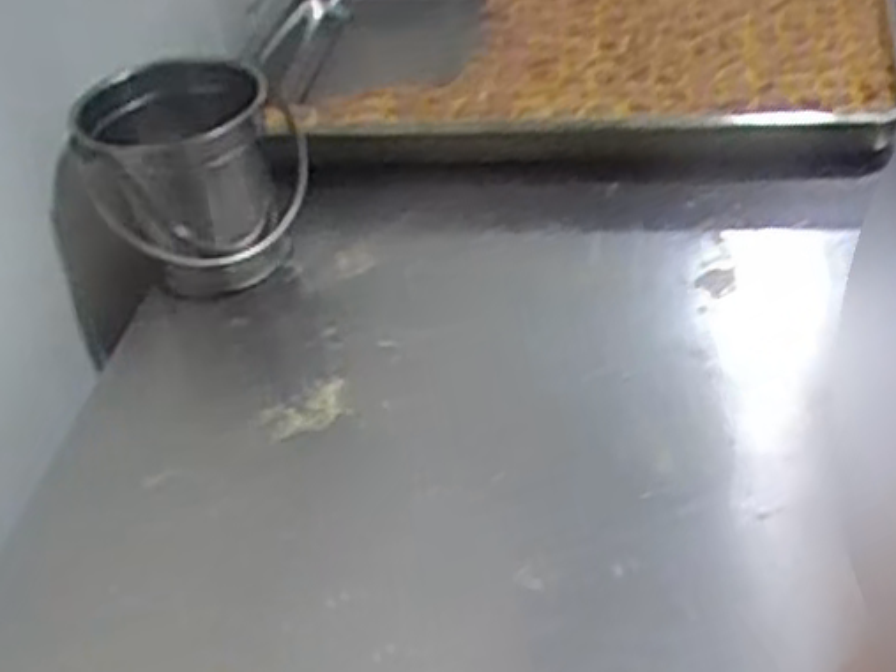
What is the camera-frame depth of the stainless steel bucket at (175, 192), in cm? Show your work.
Edges: (73, 167), (309, 167)
Real span parallel to the image plane: about 17.7 cm
Span in pixels = 309 - 73 = 236 px
Focal length: about 1190 px
Distance = focal length * real span / span in pixels = 1190 * 17.7 / 236 = 89.2 cm
